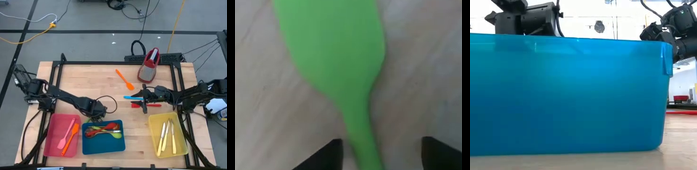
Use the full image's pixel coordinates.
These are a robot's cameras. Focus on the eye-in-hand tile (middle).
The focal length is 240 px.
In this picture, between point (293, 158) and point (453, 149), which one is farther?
point (293, 158)

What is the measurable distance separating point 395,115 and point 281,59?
0.056 meters

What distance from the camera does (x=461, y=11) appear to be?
97mm

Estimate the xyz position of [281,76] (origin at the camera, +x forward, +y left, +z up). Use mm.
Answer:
(104, 29, 4)

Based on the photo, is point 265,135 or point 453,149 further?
point 265,135

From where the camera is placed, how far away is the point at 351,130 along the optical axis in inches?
4.19

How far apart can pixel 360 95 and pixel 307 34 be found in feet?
0.109

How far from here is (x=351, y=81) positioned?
0.099 metres

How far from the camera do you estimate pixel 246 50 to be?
0.338 ft

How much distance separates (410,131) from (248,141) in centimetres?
7.6

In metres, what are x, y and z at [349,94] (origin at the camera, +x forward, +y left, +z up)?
(0.101, 0.000, -0.004)

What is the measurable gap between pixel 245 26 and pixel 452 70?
0.090m

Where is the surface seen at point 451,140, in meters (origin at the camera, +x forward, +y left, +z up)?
(0.107, -0.049, -0.026)

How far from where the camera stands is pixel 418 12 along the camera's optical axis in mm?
98

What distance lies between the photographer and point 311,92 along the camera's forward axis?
0.105 meters

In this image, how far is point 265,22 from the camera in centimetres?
10.1

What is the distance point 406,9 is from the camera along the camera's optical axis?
0.320ft

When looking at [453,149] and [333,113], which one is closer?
[453,149]

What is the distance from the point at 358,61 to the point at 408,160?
0.054 metres

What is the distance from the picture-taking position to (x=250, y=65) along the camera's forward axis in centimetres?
10.4

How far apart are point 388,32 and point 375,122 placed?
4.0cm
